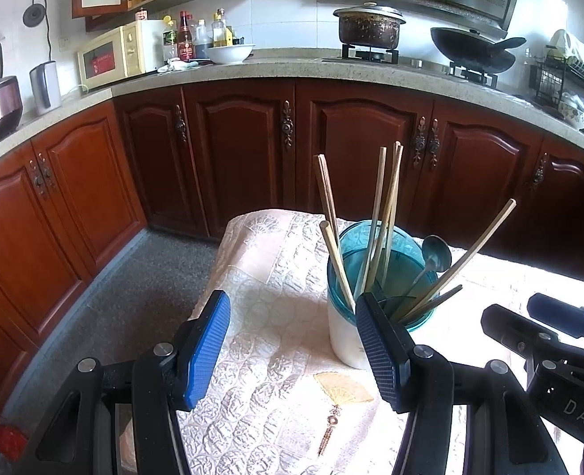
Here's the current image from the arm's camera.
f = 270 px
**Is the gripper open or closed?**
It's open

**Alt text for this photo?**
Black and blue gripper fingers in front of a table with a container of utensils in a kitchen with dark wooden cabinets.

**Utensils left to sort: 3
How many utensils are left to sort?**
3 utensils

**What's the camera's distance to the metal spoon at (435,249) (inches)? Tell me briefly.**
Roughly 9.9 inches from the viewpoint.

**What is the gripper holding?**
It doesn't appear to be holding anything.

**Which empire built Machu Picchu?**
The Inca Empire

